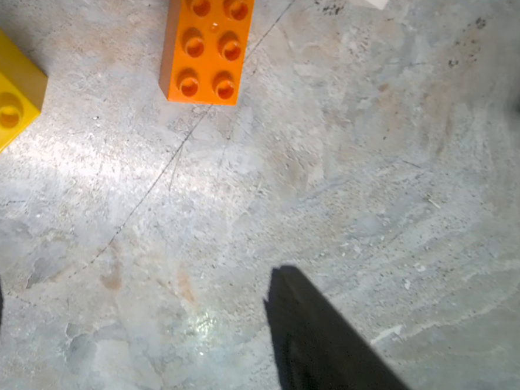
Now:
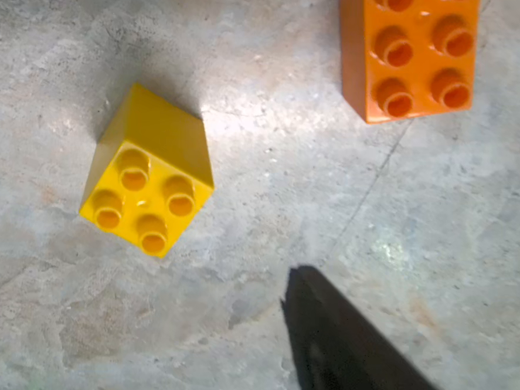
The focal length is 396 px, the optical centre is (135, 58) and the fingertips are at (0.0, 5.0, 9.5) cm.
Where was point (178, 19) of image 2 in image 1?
out of view
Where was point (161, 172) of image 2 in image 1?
out of view
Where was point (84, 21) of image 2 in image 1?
out of view
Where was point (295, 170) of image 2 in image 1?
[113, 139]
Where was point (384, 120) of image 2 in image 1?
[180, 102]
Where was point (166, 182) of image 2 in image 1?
[0, 96]
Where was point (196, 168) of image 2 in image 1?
[29, 93]
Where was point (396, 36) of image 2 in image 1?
[195, 35]
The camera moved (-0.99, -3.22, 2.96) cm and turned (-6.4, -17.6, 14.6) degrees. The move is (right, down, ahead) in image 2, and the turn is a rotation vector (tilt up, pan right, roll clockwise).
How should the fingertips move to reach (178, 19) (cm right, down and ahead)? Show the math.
Same point in image 1: out of view, so can't triangulate
Estimated depth ≈ 14.2 cm
Right of the camera = (x − centre x) × depth / focal length = (178 − 135) × 14.2 / 396 = 1.5 cm
Down from the camera = (y − centre y) × depth / focal length = (19 − 58) × 14.2 / 396 = -1.4 cm
From the fingertips = (right, down, depth) − fingertips = (1.5, -1.4, 14.2) − (0.0, 5.0, 9.5) = (1.5, -6.4, 4.7) cm
Is that point where the fingertips would close? no
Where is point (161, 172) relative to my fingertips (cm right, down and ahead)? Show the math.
Same point in image 1: out of view, so can't triangulate
Estimated depth ≈ 11.9 cm
Right of the camera ≈ 0.8 cm
Down from the camera ≈ 3.2 cm
From the fingertips = (right, down, depth) − fingertips = (0.8, 3.2, 11.9) − (0.0, 5.0, 9.5) = (0.8, -1.8, 2.4) cm
Is that point where the fingertips would close? no
